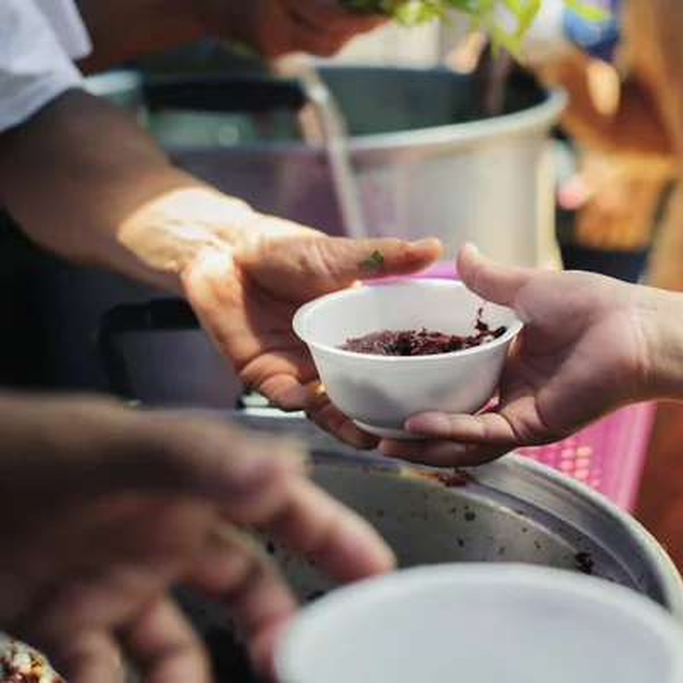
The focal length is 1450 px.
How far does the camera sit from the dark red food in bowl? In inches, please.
30.8
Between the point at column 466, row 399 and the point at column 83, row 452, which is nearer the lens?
point at column 83, row 452
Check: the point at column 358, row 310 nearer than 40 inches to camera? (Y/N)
Y
